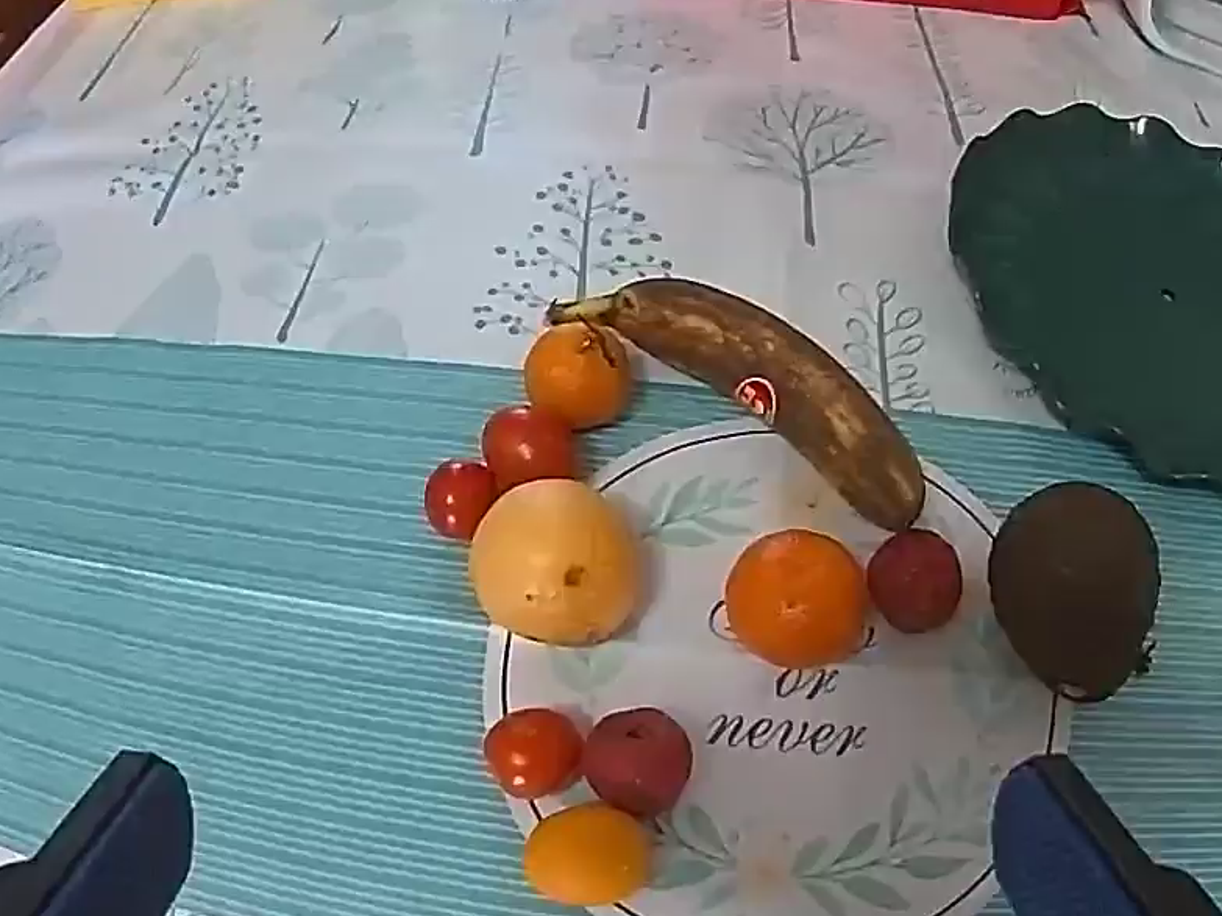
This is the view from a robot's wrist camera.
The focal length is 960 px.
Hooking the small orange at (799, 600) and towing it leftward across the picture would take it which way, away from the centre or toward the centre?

toward the centre

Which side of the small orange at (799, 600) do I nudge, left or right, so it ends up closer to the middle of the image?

right

